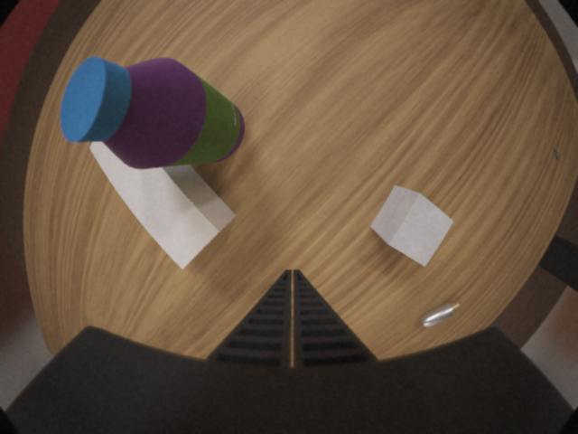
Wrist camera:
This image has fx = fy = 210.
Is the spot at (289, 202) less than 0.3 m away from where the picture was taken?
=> yes
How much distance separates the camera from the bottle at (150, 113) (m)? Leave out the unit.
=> 0.061
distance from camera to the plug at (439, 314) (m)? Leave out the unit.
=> 0.185
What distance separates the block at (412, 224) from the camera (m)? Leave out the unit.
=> 0.133
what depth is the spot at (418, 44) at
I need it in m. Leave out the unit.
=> 0.129
